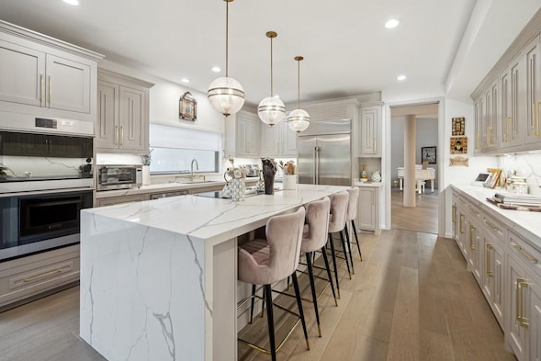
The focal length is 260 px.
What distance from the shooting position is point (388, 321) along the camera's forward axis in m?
2.12

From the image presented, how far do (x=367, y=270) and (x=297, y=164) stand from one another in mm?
2882

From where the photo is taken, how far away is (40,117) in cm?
246

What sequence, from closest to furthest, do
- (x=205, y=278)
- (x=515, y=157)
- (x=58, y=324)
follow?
(x=205, y=278), (x=58, y=324), (x=515, y=157)

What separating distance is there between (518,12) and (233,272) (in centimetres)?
270

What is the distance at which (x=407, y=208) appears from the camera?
7.23m

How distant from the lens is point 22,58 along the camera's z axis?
2340 millimetres

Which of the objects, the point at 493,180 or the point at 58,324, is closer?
the point at 58,324

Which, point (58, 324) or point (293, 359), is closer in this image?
point (293, 359)

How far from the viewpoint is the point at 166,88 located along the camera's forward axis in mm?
4353

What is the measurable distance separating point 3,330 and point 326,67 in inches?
173

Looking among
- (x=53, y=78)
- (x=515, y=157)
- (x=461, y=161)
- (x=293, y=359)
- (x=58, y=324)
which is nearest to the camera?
(x=293, y=359)

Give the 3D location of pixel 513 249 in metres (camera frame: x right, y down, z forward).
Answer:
(1.57, 0.44, 1.65)

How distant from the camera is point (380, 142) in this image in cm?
491

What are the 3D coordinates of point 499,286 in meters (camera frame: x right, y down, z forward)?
(1.74, 0.80, 1.94)

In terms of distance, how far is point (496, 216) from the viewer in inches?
76.3

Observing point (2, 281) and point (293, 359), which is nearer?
point (293, 359)

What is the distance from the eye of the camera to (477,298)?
2.45 meters

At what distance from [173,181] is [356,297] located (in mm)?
3403

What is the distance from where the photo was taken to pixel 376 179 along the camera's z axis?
5.02 m

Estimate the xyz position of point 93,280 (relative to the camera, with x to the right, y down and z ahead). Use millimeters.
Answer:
(-1204, 679, 1778)

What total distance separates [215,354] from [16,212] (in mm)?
2316

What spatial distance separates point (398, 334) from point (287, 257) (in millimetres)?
1143
